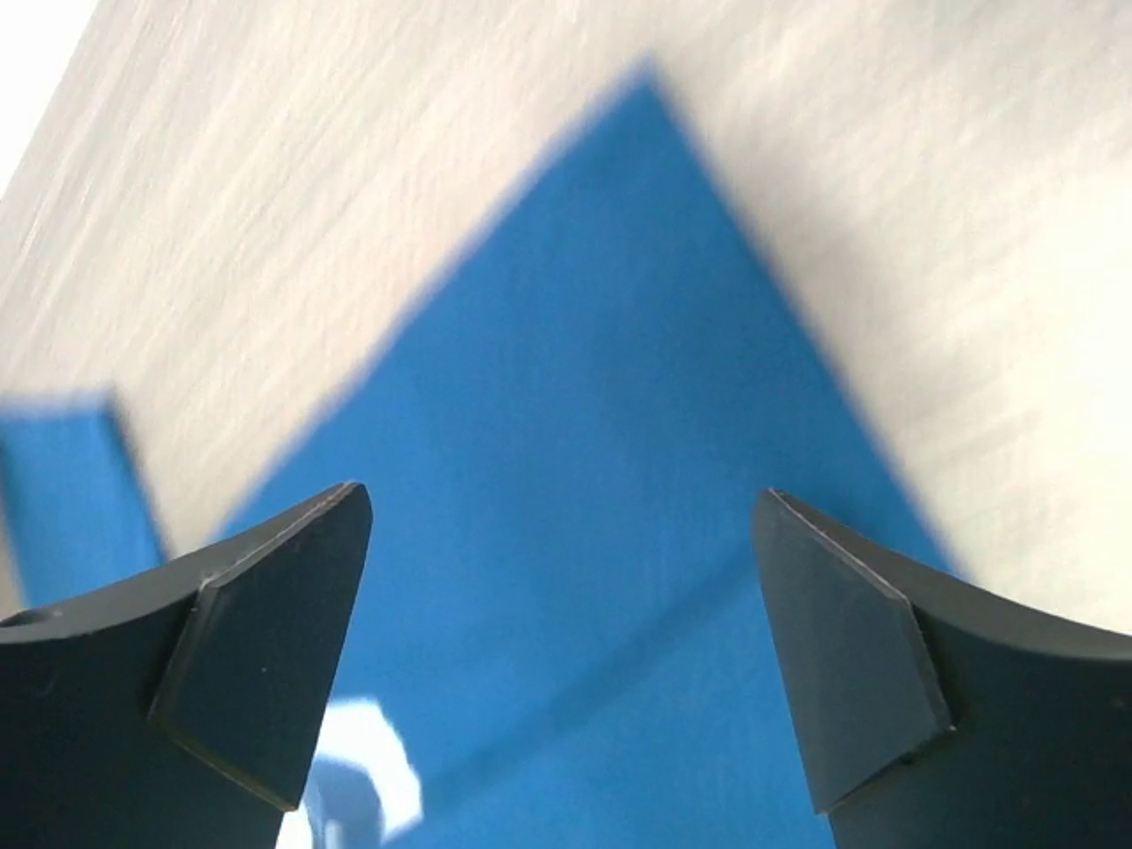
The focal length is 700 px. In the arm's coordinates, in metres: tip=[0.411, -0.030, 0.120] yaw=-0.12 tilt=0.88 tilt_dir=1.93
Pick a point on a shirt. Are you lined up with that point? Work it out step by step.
Shirt: pixel (584, 425)
Where the gripper would land if it went straight down: (703, 446)
Offset right in the picture: about -0.045 m
Offset up in the picture: about 0.005 m
Picture right, in the arm's axes = (cos(yaw), sin(yaw)) = (cos(-0.12), sin(-0.12)) = (0.993, -0.120)
Picture up, in the arm's axes = (-sin(yaw), cos(yaw)) = (0.120, 0.993)
Move = offset right * picture right + offset up * picture up = -0.045 * (0.993, -0.120) + 0.005 * (0.120, 0.993) = (-0.044, 0.010) m
Goal = tip + move = (0.411, -0.030) + (-0.044, 0.010) = (0.367, -0.020) m
Length of the move = sqrt((-0.044)^2 + 0.010^2) = 0.045 m
Lined up (within 0.02 m)? 0.045 >= 0.02, so no
